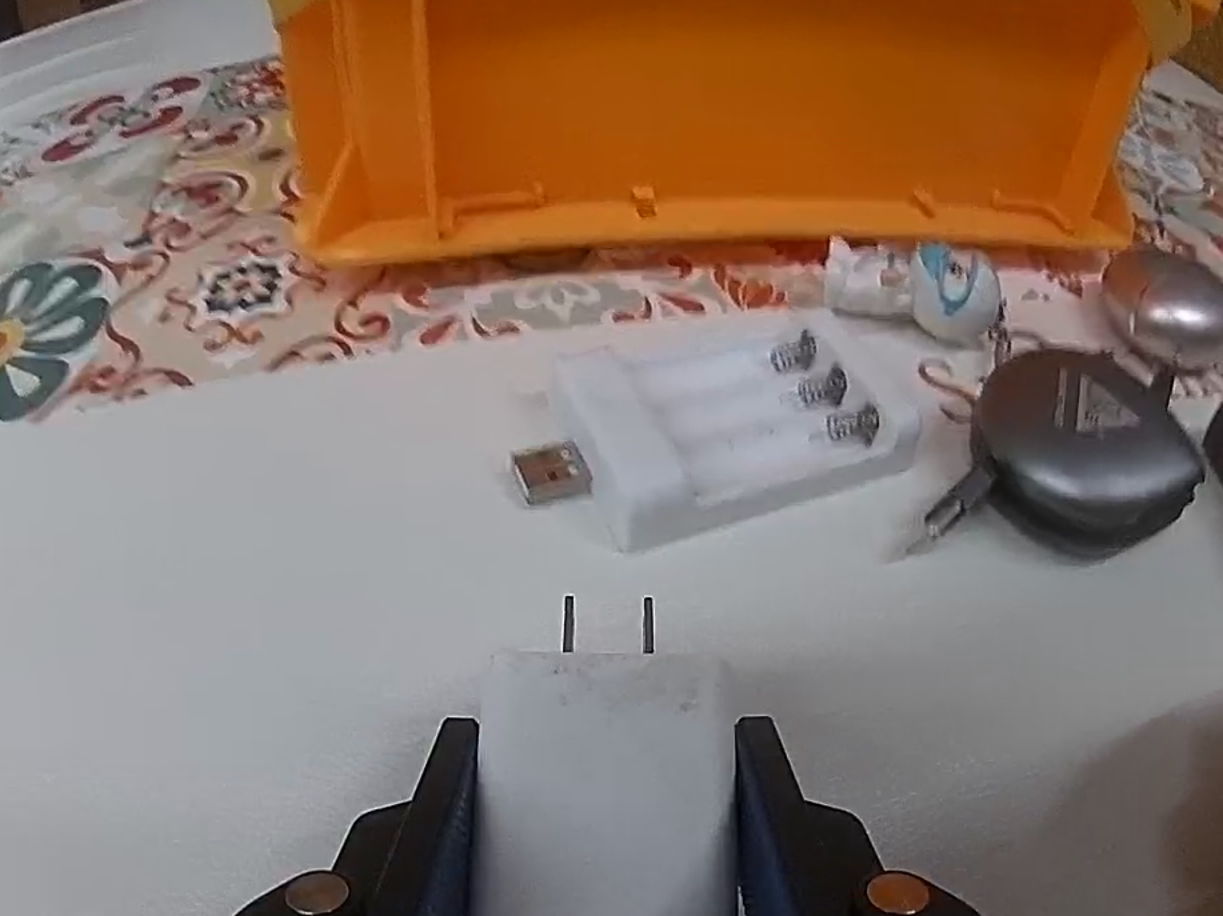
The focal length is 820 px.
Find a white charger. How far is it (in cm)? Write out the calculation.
Position in the image: (603, 770)
Opposite edges: (476, 790), (733, 795)
Apparent size = √((733 − 476)² + (795 − 790)²) = 257 px
Physical size ≈ 3.5 cm
Distance from the camera = focal length × physical size / apparent size = 820 × 3.5 / 257 = 11.2 cm
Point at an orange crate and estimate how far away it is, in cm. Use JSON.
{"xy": [826, 23], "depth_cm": 18.6}
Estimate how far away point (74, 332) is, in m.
0.210
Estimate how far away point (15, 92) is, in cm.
37.7
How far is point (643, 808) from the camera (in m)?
0.104
